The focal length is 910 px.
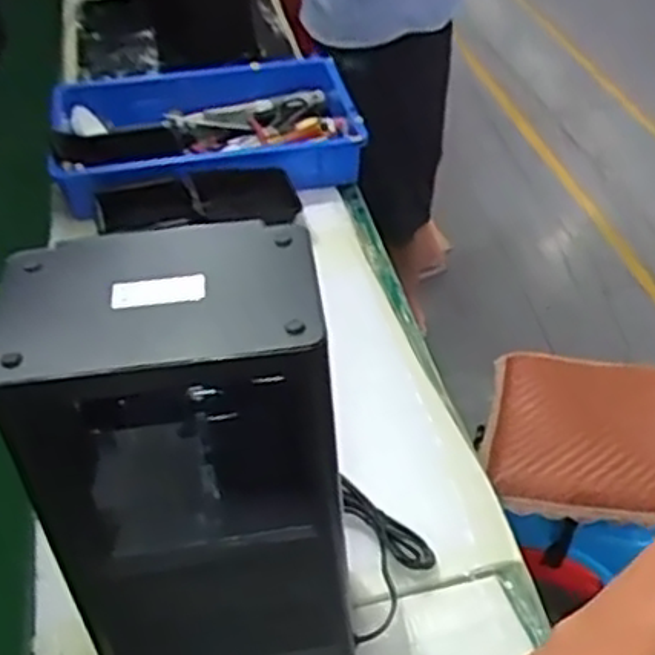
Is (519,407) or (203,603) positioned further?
(519,407)

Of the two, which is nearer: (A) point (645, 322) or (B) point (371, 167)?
(B) point (371, 167)

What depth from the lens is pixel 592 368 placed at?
4.315 ft

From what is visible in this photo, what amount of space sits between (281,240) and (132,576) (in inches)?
9.71

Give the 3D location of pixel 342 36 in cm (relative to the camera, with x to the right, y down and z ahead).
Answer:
(3.2, -56.3, 182.2)

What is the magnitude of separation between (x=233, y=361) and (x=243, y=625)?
0.25m

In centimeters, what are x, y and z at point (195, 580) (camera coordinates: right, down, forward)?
(-9.1, 17.5, 62.4)

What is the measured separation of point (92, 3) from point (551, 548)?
4.835 feet

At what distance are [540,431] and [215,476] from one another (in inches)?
28.53

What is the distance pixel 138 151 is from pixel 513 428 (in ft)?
2.11

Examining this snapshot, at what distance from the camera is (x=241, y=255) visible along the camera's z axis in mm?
593

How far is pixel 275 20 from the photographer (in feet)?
7.13

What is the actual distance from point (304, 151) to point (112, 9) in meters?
0.85

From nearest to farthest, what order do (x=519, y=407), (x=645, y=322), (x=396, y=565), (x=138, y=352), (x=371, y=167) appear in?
1. (x=138, y=352)
2. (x=396, y=565)
3. (x=519, y=407)
4. (x=371, y=167)
5. (x=645, y=322)

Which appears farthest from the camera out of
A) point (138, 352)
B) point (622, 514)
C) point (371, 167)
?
point (371, 167)

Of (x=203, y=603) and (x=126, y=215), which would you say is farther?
(x=126, y=215)

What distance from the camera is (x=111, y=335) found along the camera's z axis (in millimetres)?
529

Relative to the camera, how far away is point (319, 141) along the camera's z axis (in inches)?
51.91

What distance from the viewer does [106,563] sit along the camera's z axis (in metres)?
0.60

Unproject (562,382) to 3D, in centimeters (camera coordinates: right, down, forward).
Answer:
(33.8, 7.9, 128.7)

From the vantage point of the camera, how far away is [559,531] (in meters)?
1.17

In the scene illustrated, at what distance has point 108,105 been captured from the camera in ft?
4.90

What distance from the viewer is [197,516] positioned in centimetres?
59.1
